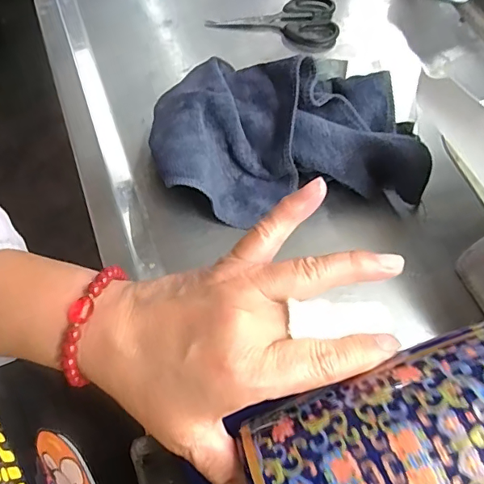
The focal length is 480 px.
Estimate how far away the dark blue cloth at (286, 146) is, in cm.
40.1
